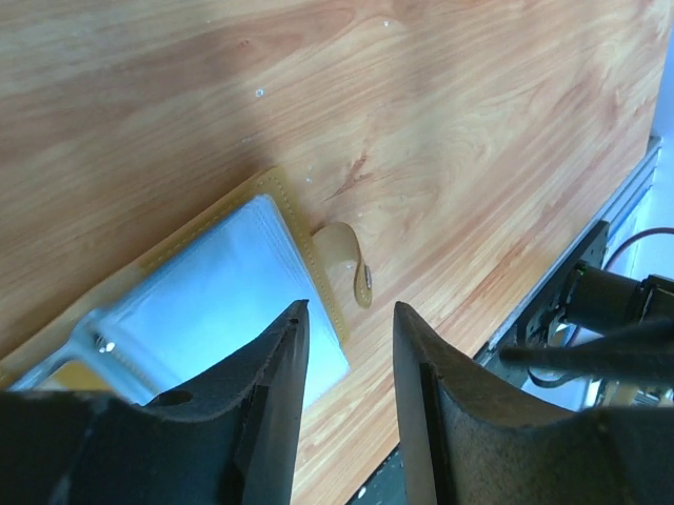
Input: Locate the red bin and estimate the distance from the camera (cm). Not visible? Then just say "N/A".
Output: N/A
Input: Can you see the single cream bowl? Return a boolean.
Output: False
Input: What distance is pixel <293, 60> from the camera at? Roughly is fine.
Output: 16 centimetres
